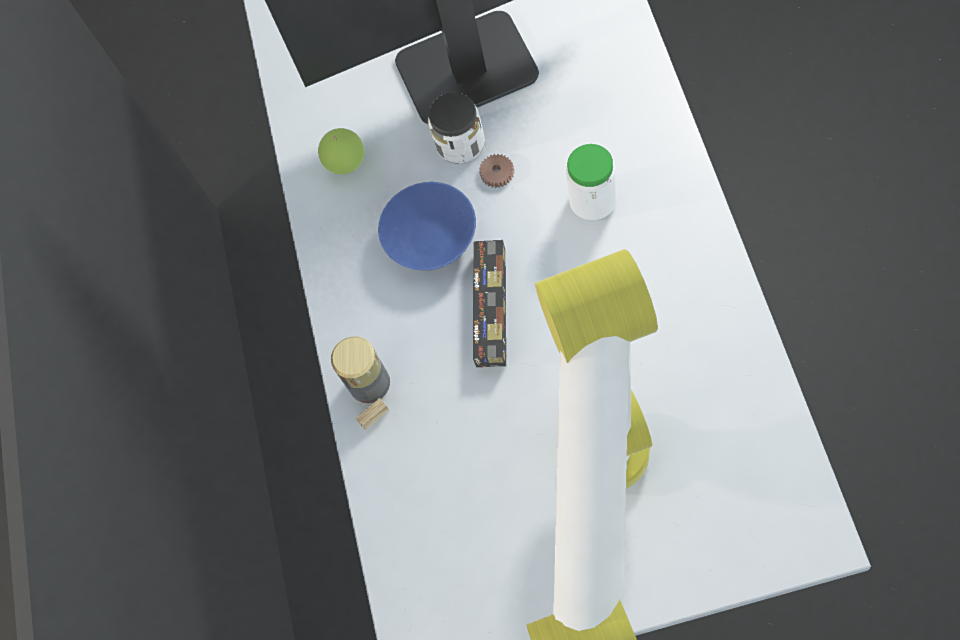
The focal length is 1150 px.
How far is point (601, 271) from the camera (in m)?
1.17
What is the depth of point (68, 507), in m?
1.57
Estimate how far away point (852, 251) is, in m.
2.75
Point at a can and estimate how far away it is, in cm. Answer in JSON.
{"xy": [360, 369], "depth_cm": 168.3}
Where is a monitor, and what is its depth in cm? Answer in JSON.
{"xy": [421, 64], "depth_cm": 201.7}
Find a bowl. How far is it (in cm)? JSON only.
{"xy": [427, 226], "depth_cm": 189.6}
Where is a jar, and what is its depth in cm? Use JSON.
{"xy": [456, 128], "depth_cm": 185.3}
